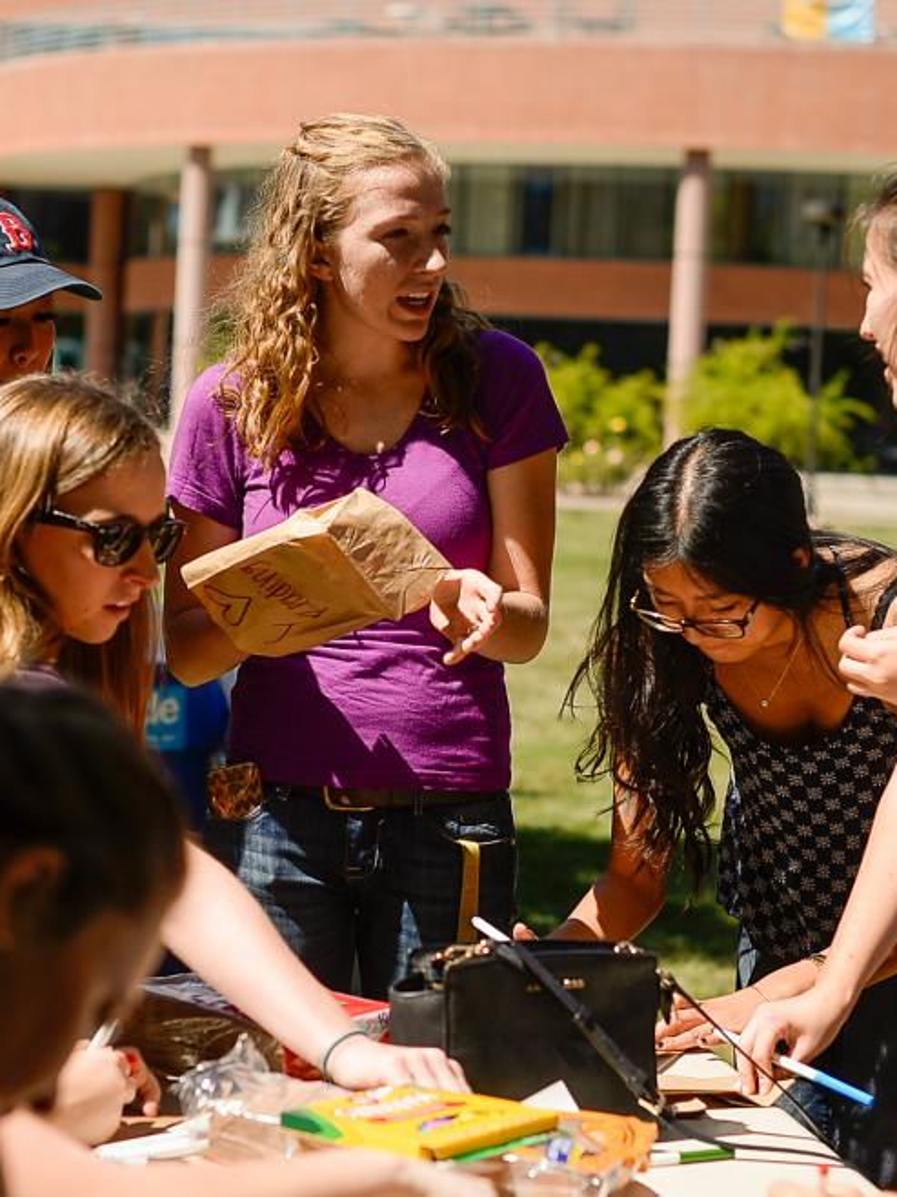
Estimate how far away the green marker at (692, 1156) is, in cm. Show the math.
Opposite edges: (650, 1158), (734, 1155)
Actual size across the line of sight ~ 10.0 cm
Size in the image = sqrt((734 - 650)**2 + (1158 - 1155)**2) = 84 px
Focal length ~ 2110 px
Distance from the camera = focal length * actual size / size in the image = 2110 * 10.0 / 84 = 251.2 cm
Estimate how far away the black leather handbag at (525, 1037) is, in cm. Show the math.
Opposite edges: (389, 1009), (656, 1032)
Actual size across the line of sight ~ 33.0 cm
Size in the image = sqrt((656 - 389)**2 + (1032 - 1009)**2) = 268 px
Distance from the camera = focal length * actual size / size in the image = 2110 * 33.0 / 268 = 259.8 cm
